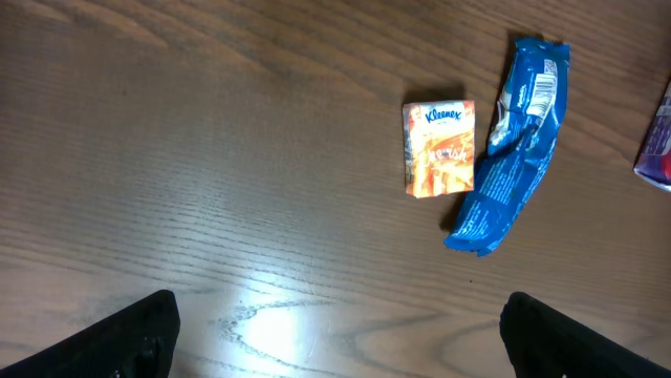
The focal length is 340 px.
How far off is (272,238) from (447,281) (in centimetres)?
17.4

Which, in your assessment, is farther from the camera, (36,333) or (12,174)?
(36,333)

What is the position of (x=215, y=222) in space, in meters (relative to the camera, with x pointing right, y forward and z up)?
(-0.100, 0.275, -0.026)

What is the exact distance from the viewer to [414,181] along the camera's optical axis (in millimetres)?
271

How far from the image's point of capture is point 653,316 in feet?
1.298

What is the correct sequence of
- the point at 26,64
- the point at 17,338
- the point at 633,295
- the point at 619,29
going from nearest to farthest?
the point at 26,64 → the point at 17,338 → the point at 619,29 → the point at 633,295

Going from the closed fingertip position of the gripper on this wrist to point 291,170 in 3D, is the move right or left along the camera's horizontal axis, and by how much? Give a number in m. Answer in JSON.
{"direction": "left", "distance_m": 0.037}

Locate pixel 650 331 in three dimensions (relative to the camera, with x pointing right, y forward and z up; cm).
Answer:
(37.0, 40.0, -16.8)

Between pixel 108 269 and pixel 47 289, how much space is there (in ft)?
0.152

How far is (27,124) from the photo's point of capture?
236 millimetres

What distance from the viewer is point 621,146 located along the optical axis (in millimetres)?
336

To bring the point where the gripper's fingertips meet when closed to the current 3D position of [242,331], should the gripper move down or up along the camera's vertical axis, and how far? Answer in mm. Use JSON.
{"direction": "down", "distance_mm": 92}

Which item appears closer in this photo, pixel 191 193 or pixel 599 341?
pixel 599 341

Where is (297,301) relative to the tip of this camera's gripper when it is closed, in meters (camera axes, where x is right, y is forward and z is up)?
(-0.036, 0.209, -0.067)

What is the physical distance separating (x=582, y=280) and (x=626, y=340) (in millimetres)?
114

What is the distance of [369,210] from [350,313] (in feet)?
0.329

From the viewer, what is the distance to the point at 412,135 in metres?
0.261

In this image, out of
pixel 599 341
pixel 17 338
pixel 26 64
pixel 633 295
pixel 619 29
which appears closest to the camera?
pixel 599 341

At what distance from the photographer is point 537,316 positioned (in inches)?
3.16

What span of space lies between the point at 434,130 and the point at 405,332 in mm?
199

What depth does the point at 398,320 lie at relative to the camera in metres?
0.329

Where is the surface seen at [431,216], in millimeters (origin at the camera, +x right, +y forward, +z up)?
(85, 311, -25)

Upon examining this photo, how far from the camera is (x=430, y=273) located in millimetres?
324

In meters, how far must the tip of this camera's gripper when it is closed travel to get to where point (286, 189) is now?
0.193

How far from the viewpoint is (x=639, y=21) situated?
30.9cm

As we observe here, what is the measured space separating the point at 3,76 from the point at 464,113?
1.069 ft

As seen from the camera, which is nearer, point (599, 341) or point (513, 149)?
point (599, 341)
